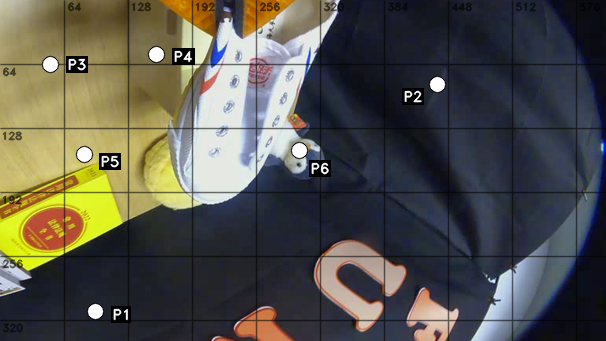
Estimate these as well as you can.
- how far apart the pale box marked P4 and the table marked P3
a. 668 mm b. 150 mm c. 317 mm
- b
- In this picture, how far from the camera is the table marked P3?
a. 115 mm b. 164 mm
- b
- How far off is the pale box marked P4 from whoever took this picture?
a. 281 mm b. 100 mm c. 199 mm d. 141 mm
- c
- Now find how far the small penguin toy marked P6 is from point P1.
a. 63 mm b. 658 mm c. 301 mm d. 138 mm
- b
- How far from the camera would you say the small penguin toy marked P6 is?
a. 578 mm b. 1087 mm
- a
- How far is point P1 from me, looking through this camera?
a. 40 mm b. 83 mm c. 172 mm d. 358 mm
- d
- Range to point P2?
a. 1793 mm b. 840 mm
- b
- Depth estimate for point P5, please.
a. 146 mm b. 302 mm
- b
